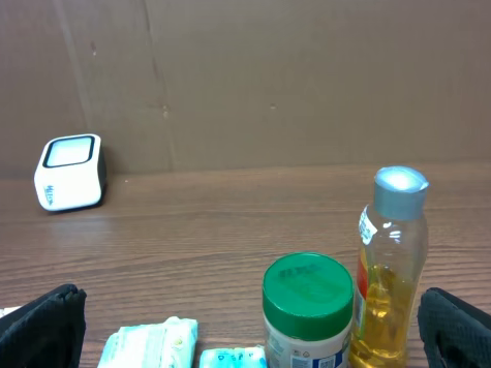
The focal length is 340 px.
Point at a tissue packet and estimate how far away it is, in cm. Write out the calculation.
Pixel: (152, 345)
Edges: (106, 342), (195, 342)
Apparent size = 195 - 106 = 89 px
Actual size: about 7.0 cm
Depth = focal length * actual size / apparent size = 340 * 7.0 / 89 = 26.7 cm
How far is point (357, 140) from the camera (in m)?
0.611
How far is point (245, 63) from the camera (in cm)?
55.7
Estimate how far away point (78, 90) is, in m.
0.582
